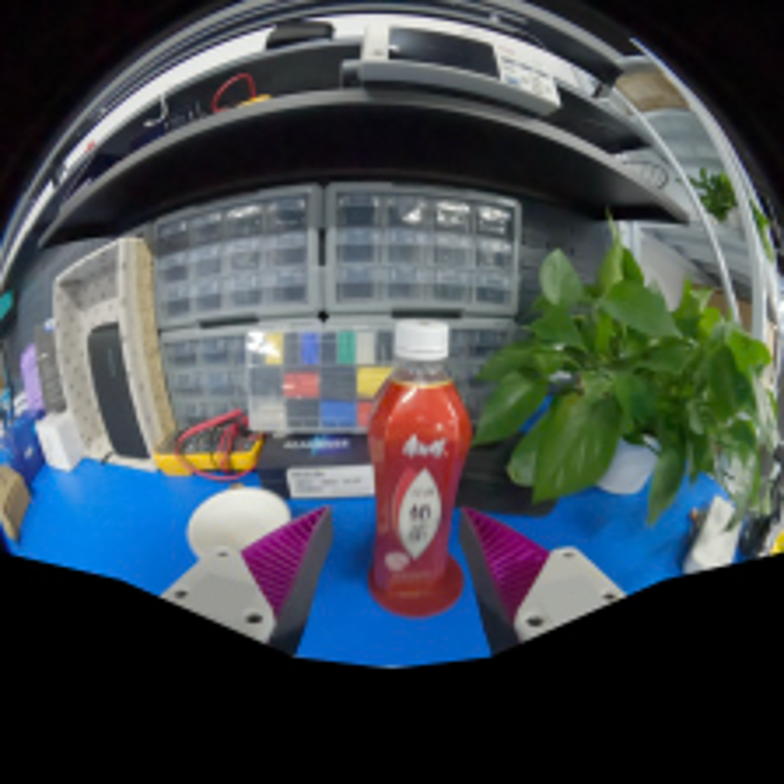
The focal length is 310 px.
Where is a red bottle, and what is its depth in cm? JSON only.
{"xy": [421, 435], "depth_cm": 15.9}
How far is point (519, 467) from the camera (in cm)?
24.8
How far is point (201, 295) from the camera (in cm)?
36.5
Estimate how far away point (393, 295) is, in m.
0.40
